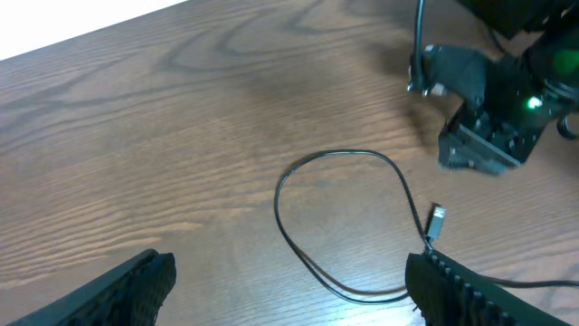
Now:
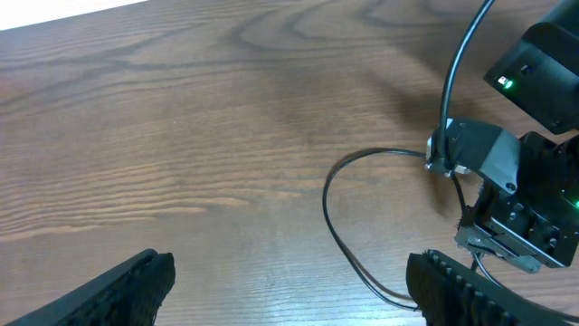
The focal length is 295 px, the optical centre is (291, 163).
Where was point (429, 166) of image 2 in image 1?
moved
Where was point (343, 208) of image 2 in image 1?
[296, 215]
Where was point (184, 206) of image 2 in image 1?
[137, 238]
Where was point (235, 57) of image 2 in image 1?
[172, 82]
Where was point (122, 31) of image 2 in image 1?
[53, 70]
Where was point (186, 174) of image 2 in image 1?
[136, 205]
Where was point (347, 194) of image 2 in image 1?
[298, 200]
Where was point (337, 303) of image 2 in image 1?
[303, 310]
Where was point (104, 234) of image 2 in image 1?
[57, 282]
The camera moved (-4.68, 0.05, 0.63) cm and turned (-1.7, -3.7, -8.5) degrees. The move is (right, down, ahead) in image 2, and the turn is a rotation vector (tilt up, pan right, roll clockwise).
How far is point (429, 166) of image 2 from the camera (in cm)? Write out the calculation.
In image 1: it moved, so can't triangulate
Depth by eye: about 27.6 cm
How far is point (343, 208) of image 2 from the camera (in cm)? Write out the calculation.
In image 1: (296, 215)
Lens distortion: small
Corrected for the turn = (296, 215) rotated by (1.7, 3.7, 8.5) degrees = (308, 208)
Disparity in x = 308 - 343 = -35 px
Pixels from centre = 308 - 291 = 17 px
Depth = (focal length * move right - pixels from centre * move ahead) / disparity = (295 * (-4.68) - 17 * 0.63) / (-35) = (-1380.6 - 10.71) / (-35) = -1391.31 / (-35) = 39.8 cm
